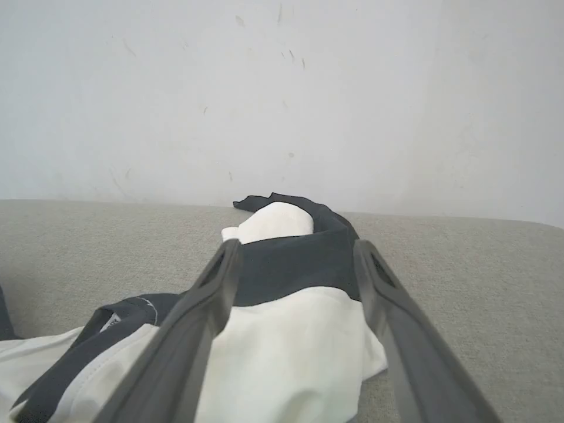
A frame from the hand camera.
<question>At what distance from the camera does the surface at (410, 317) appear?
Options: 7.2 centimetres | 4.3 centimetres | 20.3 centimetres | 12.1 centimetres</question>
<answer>7.2 centimetres</answer>
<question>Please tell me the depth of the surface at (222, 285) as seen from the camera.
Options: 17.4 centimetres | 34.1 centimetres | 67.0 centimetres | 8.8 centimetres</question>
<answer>8.8 centimetres</answer>
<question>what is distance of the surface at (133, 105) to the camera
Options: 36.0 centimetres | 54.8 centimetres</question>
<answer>54.8 centimetres</answer>
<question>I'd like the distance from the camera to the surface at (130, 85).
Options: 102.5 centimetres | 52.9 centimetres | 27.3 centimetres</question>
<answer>52.9 centimetres</answer>
